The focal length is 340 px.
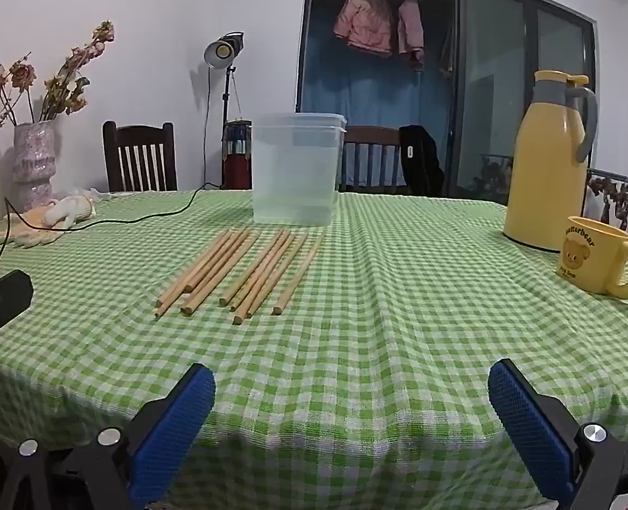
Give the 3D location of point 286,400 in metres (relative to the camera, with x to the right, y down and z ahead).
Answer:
(-0.016, 0.075, 0.164)

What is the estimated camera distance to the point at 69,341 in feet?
0.634

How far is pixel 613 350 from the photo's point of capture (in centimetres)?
18.4

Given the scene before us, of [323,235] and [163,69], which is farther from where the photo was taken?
[163,69]

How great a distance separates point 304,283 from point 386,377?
150 mm

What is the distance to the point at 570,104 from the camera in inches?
15.22

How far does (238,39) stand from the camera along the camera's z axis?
1683 mm

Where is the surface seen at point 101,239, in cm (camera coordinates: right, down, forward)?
(-32.4, -2.5, 43.7)

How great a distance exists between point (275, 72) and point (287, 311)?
2.037m

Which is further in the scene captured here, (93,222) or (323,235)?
(93,222)

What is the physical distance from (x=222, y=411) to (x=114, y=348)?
103 mm

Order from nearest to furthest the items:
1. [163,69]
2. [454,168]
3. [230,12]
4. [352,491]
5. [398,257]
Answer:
[352,491] < [398,257] < [163,69] < [230,12] < [454,168]

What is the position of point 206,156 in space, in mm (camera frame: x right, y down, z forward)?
(-662, -599, 1927)

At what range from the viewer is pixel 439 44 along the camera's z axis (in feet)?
8.843

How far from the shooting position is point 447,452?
13.5 centimetres

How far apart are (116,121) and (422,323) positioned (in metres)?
1.358

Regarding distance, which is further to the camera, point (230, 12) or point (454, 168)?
point (454, 168)

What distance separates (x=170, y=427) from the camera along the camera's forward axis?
0.077m

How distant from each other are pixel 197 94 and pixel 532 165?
1895mm

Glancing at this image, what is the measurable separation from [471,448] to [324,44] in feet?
11.383

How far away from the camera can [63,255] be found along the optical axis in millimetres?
369

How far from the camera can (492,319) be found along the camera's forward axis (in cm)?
24.8

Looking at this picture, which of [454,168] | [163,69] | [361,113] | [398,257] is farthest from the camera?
[361,113]
